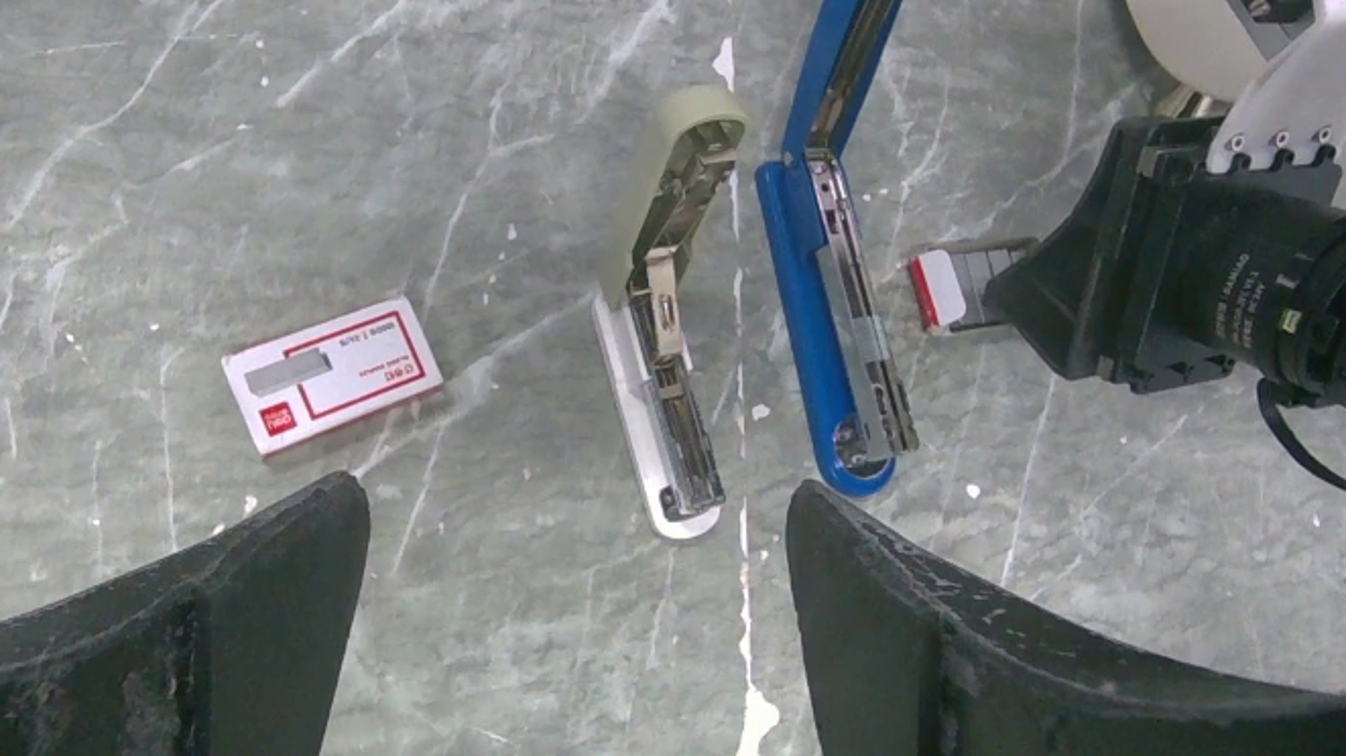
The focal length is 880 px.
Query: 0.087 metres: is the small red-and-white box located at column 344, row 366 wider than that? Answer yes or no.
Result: no
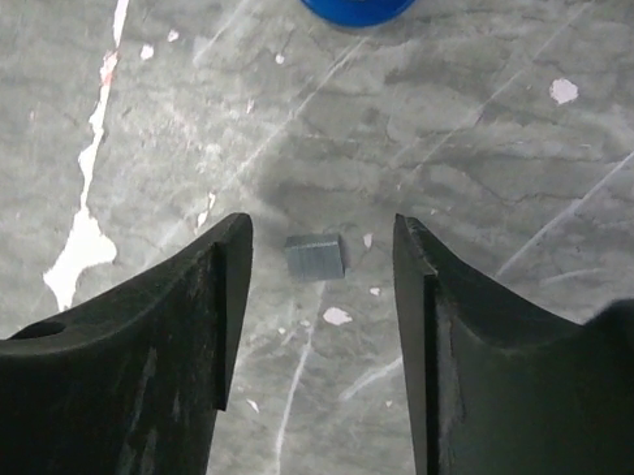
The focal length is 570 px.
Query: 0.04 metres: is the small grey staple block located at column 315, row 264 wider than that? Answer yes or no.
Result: no
